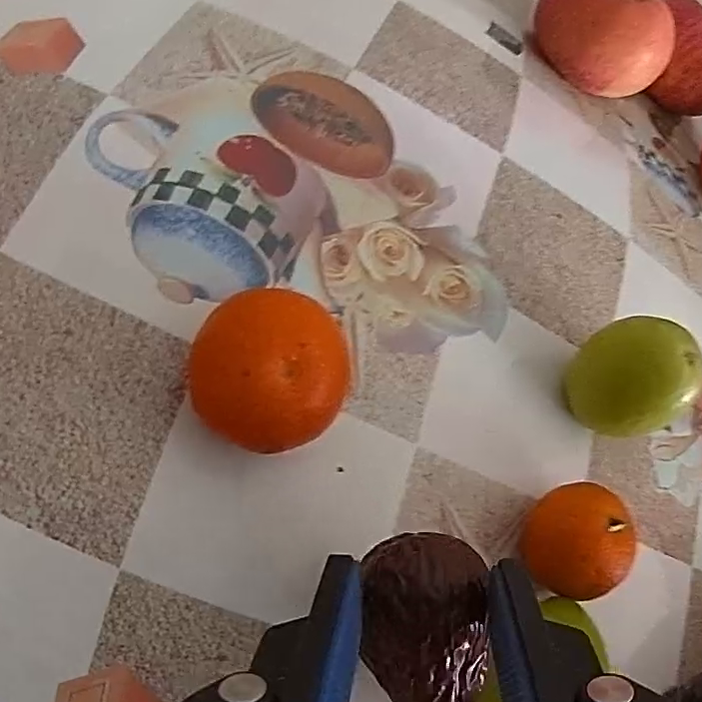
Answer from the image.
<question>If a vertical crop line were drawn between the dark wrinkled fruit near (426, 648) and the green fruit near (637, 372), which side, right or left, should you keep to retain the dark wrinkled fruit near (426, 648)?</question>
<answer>left</answer>
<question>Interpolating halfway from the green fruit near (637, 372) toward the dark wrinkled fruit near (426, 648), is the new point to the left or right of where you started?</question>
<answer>left</answer>
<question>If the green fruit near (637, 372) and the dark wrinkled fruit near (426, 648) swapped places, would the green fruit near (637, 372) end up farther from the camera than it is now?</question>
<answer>no</answer>
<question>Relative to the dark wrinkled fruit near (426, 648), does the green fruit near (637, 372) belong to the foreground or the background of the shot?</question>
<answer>the background</answer>
